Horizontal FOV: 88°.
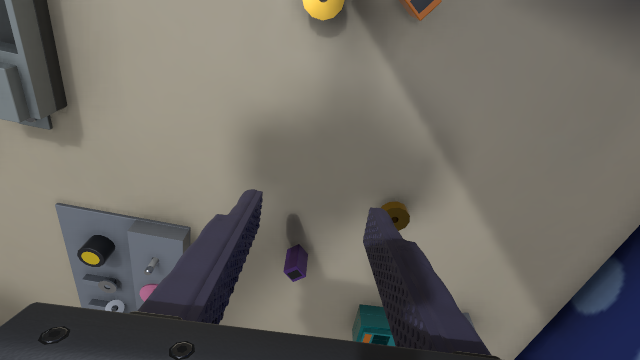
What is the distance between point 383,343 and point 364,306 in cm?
4.0

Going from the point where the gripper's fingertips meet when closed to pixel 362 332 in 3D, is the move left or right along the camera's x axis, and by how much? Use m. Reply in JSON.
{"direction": "right", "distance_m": 0.047}

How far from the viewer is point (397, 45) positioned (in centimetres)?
22.1

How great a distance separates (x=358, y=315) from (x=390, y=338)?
3.9cm

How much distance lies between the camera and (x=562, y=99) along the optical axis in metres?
0.236

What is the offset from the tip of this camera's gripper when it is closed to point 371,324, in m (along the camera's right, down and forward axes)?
(0.056, 0.125, 0.133)

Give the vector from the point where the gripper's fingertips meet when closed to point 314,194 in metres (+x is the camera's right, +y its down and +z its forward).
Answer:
(-0.001, -0.010, 0.080)

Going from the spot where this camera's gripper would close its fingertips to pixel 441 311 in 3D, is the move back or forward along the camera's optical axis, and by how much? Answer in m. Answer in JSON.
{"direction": "back", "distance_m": 0.098}

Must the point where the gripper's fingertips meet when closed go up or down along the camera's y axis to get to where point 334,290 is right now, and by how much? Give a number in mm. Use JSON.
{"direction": "down", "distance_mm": 93}

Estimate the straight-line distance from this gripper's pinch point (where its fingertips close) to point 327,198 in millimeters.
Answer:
82

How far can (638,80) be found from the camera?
22.7cm

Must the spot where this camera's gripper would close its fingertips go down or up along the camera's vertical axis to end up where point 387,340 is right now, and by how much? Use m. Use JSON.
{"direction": "down", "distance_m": 0.143}

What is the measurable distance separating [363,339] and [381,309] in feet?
0.119

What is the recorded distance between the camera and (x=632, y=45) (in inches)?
8.51

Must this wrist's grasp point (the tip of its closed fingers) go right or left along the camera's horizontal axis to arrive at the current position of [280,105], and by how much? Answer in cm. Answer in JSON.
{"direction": "left", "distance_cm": 2.5}

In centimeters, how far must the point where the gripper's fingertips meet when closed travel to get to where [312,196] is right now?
8.1

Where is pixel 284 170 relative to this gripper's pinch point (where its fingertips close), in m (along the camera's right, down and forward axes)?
(-0.026, -0.031, 0.068)

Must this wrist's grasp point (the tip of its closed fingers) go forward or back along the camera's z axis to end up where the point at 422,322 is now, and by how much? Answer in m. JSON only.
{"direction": "back", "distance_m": 0.102}

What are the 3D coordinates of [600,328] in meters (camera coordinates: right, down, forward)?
(0.268, 0.142, 0.318)

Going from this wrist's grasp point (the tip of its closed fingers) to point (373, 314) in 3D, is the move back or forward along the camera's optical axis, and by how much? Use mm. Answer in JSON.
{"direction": "forward", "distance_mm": 143}
